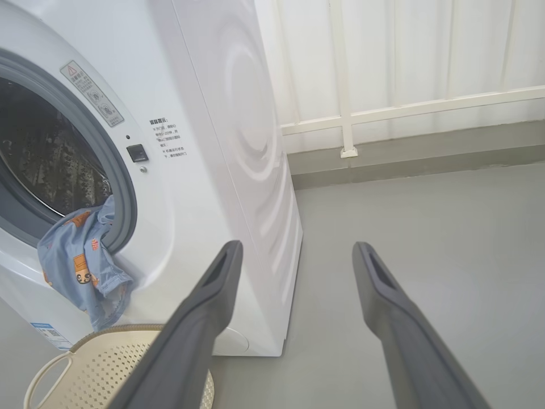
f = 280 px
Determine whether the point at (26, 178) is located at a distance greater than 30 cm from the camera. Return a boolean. true
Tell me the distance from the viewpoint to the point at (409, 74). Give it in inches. 44.4 in
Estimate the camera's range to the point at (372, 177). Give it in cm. 117.8 cm
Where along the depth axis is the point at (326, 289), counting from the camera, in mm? 704 mm
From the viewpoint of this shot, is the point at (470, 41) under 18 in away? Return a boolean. false
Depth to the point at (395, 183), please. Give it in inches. 44.1 in
